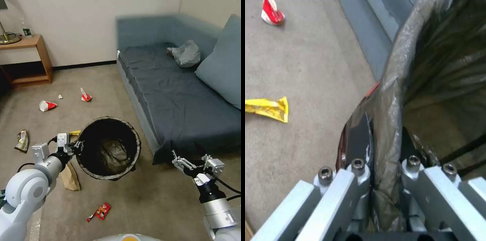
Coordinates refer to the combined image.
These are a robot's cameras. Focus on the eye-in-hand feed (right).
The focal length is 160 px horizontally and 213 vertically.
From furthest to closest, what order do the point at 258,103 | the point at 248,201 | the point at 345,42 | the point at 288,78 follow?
the point at 345,42
the point at 288,78
the point at 258,103
the point at 248,201

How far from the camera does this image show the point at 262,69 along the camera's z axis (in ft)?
1.824

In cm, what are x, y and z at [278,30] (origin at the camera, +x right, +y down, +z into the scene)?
(-38.2, -29.9, 69.2)

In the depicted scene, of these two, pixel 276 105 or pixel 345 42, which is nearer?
pixel 276 105

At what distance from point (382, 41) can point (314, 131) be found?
381 mm

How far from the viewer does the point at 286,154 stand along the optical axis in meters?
0.446

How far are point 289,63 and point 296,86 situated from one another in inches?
3.84

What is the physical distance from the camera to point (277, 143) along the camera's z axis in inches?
17.75

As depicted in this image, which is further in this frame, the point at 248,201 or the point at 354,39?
the point at 354,39

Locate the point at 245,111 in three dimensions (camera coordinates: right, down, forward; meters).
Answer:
(-0.356, -0.019, 0.460)

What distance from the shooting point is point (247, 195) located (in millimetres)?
362

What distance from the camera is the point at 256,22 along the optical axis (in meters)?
0.661

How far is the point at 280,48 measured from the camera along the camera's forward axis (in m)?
0.642

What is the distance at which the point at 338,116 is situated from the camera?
0.589 meters

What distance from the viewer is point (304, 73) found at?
0.624 metres

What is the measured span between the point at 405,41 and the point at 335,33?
80.3cm

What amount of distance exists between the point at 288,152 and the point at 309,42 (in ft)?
1.430
